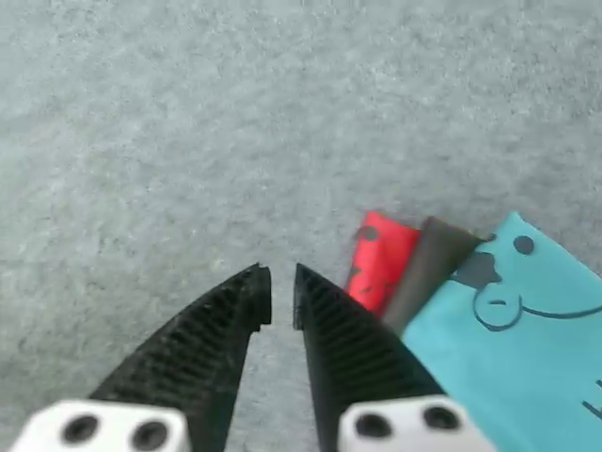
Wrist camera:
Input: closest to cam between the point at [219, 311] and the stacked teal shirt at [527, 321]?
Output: Going with the point at [219, 311].
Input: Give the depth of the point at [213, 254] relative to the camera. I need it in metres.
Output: I'd estimate 0.251 metres.
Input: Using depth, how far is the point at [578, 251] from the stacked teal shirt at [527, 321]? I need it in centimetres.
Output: Approximately 8.2 centimetres.
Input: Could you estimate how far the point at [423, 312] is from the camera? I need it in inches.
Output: 8.7 inches or so.
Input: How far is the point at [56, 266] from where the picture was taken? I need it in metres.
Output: It's roughly 0.246 metres from the lens.
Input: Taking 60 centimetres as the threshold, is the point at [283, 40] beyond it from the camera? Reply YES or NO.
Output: NO.
